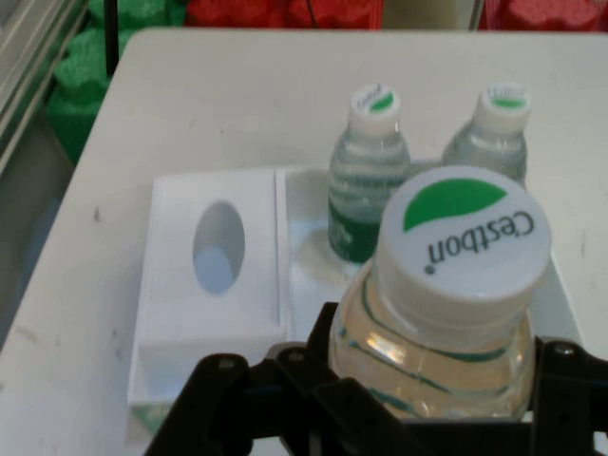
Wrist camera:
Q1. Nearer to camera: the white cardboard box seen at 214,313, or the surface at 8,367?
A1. The white cardboard box seen at 214,313.

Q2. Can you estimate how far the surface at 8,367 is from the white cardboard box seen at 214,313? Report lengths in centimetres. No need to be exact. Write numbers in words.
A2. Twenty centimetres.

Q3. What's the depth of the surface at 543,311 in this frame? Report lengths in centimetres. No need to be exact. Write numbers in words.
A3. Forty-three centimetres.

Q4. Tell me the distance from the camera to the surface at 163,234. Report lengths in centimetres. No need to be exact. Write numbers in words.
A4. Forty-four centimetres.

